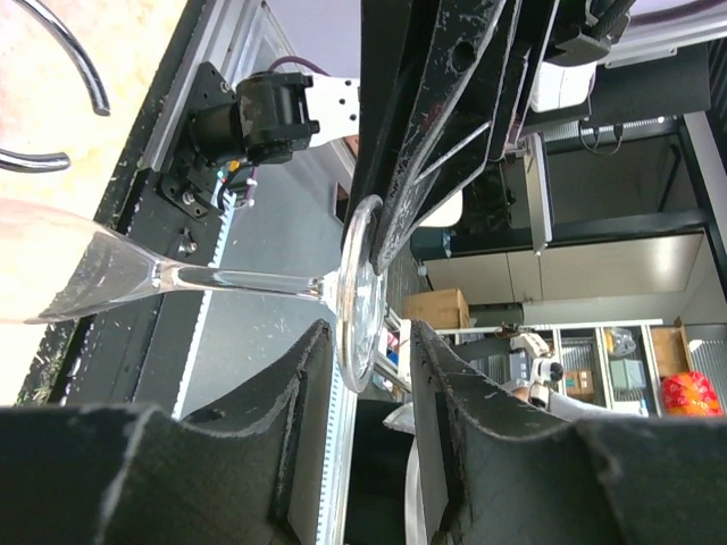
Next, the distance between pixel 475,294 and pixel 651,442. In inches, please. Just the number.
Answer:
189.9
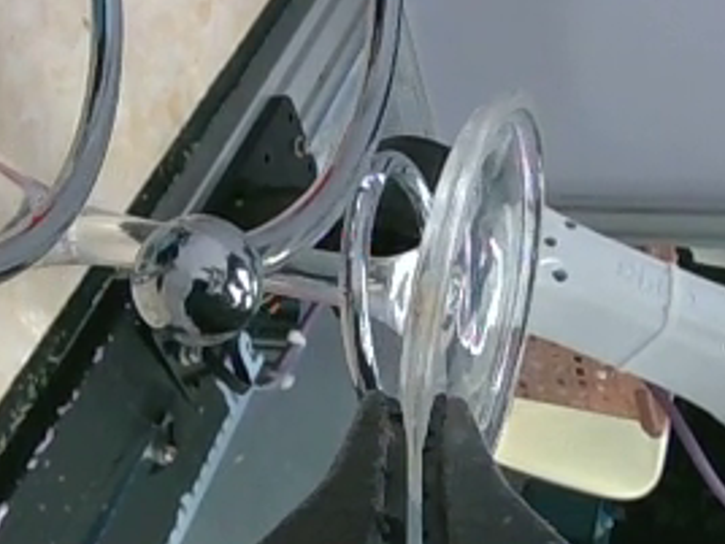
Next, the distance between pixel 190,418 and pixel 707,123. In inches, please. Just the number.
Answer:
19.3
